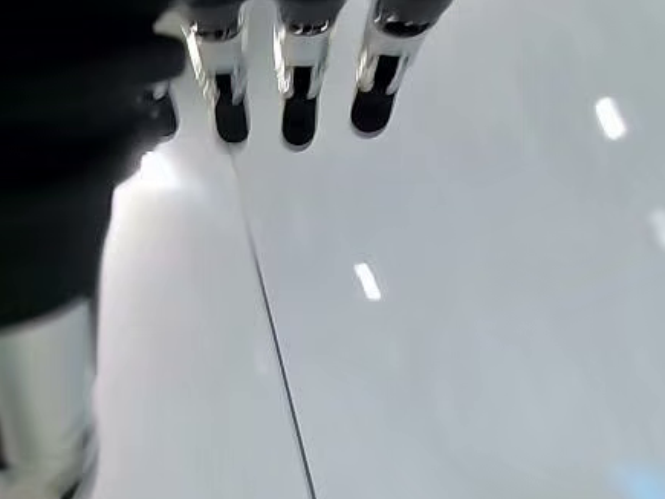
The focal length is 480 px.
Input: the spot at pixel (596, 31) further from lens than the spot at pixel (230, 251)
Output: No.
Input: How far does the spot at pixel (360, 256) lie from the point of view of this shot? [mm] Use a full sentence.
Output: Judging by eye, the spot at pixel (360, 256) is 695 mm from the camera.
Input: How do the spot at pixel (204, 383) and the spot at pixel (324, 485) compare, which is closer to the camera? Use a full sentence.
Output: Depth-wise, of the spot at pixel (204, 383) and the spot at pixel (324, 485), the nearer is the spot at pixel (324, 485).
Input: Give the depth of the spot at pixel (228, 95) relative to the camera. [mm] Use a full sentence.
Output: The spot at pixel (228, 95) appears at a camera distance of 155 mm.
